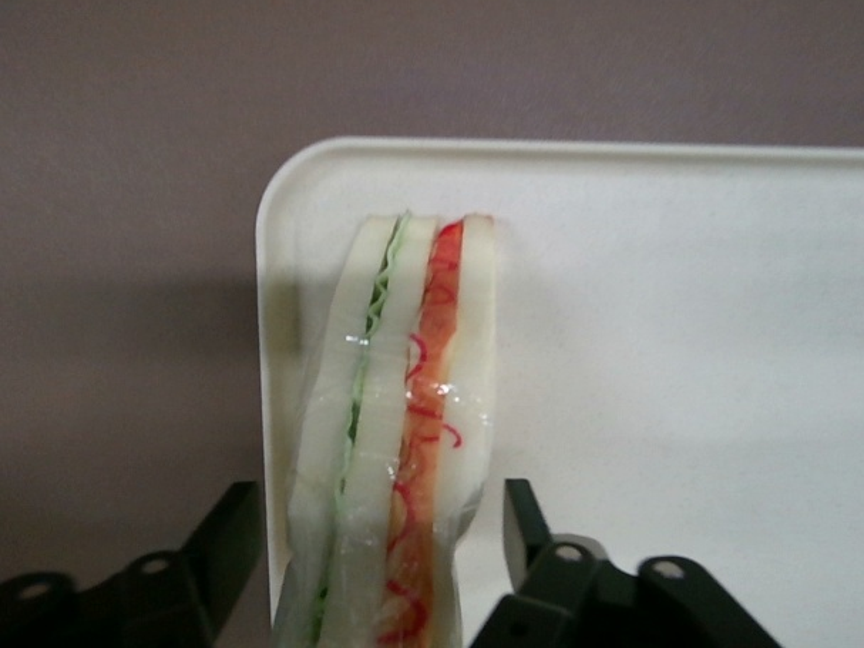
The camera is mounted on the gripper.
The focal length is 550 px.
**Question:** How far forward must the end effector still travel before its fingertips draw level with the tray at (x=683, y=336) in cm? Roughly is fine.
**Answer:** approximately 6 cm

**Question:** left or right to line up w/ the tray at (x=683, y=336)?
**Answer:** right

**Question:** how far is the hand from the sandwich at (x=406, y=420) at the finger tips
[cm] Roughly is fine.
**Answer:** approximately 3 cm

**Question:** Before grasping, in my camera's picture, do I need to go up or down to point straight at the tray at (x=683, y=336)?
**Answer:** up

